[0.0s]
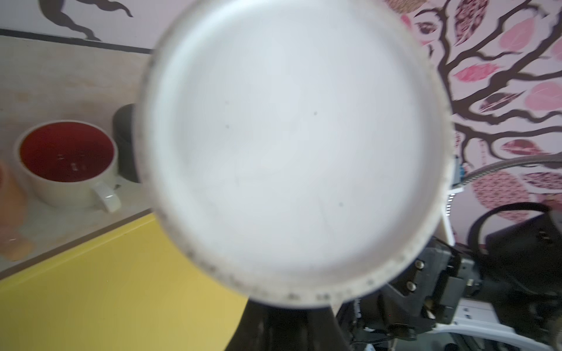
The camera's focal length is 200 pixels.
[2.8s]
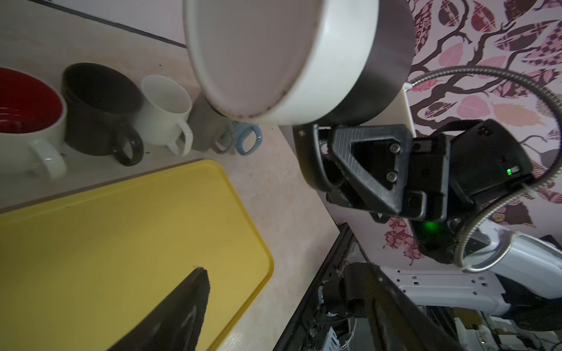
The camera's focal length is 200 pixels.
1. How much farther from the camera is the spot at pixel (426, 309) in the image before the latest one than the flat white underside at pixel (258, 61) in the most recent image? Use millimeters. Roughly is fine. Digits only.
120
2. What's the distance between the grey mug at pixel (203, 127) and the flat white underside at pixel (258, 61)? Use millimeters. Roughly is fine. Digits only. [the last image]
355
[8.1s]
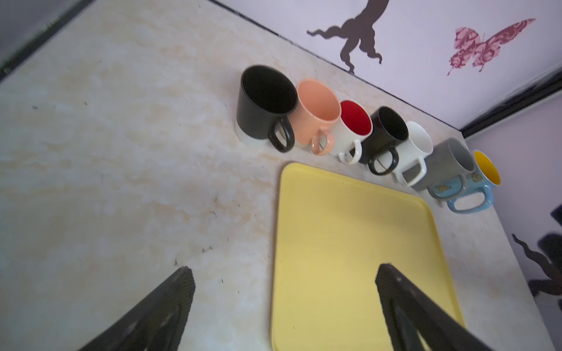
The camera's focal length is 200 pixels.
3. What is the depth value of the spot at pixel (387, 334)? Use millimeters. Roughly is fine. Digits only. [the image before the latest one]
75
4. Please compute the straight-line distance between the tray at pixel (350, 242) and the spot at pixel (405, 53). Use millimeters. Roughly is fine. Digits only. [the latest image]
569
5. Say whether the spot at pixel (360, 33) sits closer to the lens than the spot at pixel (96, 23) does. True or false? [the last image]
False.
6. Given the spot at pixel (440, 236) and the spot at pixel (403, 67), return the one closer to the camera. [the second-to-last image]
spot at pixel (403, 67)
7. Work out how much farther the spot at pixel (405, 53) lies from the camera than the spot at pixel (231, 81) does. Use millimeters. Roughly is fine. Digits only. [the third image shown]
193
